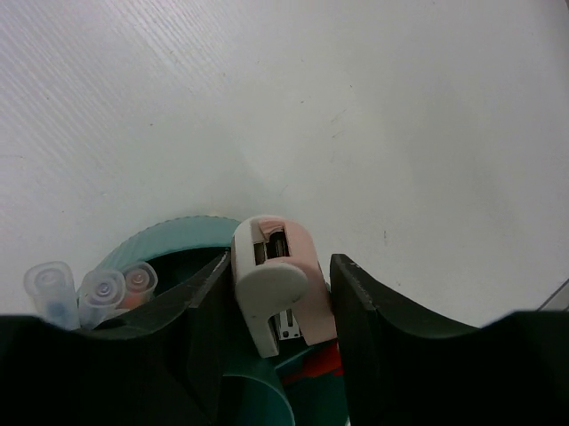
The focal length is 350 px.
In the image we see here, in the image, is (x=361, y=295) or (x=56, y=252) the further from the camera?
(x=56, y=252)

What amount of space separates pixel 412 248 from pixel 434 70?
0.454 ft

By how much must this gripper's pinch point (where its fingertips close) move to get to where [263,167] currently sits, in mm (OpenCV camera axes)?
(-12, -51, 89)

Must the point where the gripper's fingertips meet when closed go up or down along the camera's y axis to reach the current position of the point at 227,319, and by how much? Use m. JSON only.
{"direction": "down", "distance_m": 0.019}

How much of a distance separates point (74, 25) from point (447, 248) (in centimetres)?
30.7

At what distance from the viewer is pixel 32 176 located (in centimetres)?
20.1

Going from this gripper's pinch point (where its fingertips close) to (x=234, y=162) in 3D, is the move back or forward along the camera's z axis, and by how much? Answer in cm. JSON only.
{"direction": "forward", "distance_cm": 8.3}

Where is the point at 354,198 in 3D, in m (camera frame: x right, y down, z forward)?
(0.054, -0.010, 0.262)

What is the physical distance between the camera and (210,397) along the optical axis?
0.10 metres

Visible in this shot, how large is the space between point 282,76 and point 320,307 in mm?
159

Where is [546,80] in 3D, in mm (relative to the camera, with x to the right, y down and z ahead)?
(223, -111, 292)

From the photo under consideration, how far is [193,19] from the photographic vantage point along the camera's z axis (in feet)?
0.69

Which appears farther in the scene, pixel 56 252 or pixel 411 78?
pixel 411 78

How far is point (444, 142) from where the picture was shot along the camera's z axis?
0.28m

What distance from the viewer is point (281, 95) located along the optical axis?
233 mm

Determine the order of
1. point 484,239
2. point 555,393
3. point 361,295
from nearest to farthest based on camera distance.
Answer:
1. point 555,393
2. point 361,295
3. point 484,239

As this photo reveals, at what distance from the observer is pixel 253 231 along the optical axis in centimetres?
13.8

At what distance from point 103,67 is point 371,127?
0.18 metres

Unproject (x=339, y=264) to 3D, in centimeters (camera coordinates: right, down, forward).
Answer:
(2.1, 1.9, 12.7)

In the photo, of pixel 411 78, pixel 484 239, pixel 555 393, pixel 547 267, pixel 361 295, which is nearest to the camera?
pixel 555 393

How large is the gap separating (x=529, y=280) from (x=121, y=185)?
36.3 centimetres

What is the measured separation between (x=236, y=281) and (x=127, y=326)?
5.7 centimetres

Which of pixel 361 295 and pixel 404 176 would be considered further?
pixel 404 176

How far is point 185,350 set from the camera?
0.08 meters

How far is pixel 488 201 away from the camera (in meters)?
0.30

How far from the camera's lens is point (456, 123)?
0.28 metres

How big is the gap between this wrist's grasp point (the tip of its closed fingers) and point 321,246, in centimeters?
11.6
